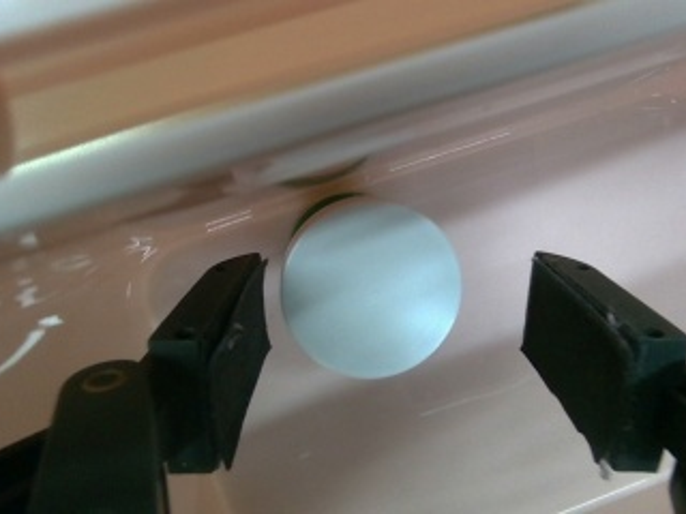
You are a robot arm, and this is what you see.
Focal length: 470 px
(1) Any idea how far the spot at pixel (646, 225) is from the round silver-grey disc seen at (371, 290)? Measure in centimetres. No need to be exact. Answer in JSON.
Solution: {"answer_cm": 12}
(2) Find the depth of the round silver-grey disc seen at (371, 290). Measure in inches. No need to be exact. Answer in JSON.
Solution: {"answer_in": 4}
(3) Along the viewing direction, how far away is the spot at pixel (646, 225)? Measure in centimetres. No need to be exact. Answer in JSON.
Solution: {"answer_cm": 16}
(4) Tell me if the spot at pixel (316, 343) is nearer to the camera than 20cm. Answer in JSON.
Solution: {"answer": true}
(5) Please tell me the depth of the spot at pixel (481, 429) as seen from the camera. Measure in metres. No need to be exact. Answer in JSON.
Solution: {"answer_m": 0.17}
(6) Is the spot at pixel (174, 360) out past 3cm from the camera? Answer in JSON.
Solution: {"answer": true}
